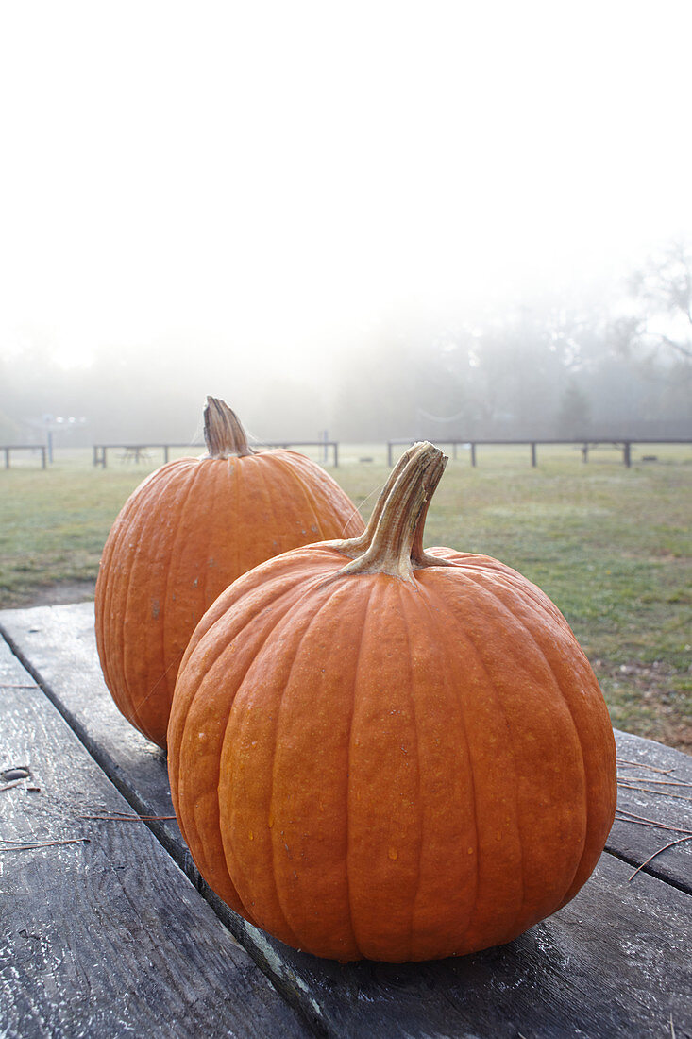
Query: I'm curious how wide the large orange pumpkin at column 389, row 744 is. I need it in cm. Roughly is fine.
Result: Around 29 centimetres
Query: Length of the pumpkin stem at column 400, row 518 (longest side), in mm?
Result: Around 97 millimetres
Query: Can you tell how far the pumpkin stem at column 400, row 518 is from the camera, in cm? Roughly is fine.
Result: Around 68 centimetres
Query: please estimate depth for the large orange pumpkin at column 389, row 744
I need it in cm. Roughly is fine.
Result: Around 61 centimetres
